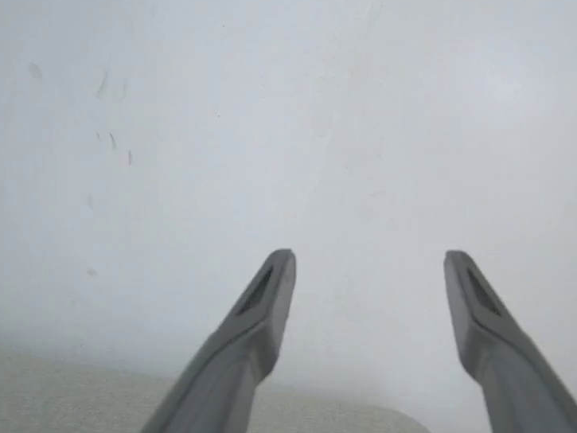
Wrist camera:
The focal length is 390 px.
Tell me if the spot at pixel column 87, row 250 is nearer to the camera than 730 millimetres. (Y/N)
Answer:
Y
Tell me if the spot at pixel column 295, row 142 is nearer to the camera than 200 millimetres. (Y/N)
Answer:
N
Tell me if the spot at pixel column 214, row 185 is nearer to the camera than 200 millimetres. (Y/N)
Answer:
N
